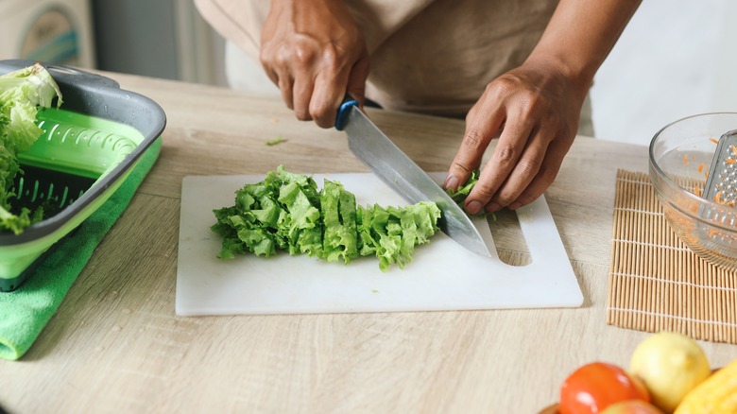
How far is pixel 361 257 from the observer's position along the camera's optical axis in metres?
1.13

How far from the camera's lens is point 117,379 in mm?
917

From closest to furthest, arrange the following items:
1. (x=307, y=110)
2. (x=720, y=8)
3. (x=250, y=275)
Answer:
(x=250, y=275), (x=307, y=110), (x=720, y=8)

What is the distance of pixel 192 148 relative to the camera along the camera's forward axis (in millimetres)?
1438

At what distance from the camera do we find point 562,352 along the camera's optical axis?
0.98m

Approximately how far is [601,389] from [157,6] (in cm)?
267

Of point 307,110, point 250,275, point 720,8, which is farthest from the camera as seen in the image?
point 720,8

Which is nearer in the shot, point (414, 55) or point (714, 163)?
point (714, 163)

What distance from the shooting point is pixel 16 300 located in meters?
1.00

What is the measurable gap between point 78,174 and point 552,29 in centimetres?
85

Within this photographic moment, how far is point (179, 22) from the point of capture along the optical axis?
3039 mm

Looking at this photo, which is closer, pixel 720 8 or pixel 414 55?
pixel 414 55

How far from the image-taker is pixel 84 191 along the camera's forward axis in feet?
3.81

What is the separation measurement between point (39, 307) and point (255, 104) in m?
0.73

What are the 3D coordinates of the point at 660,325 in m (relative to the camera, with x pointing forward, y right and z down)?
(1.03, 0.41, 0.17)

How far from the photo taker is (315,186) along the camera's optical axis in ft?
3.90

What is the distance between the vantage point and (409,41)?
61.2 inches

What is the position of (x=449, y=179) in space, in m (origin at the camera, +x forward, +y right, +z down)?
(1.24, 0.14, -0.05)

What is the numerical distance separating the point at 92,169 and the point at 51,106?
0.46ft

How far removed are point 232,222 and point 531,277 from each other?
462 mm

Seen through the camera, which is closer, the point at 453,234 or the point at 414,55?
the point at 453,234

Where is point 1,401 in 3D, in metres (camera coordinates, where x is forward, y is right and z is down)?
(0.88, -0.44, 0.23)

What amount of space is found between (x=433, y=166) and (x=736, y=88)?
1919 millimetres
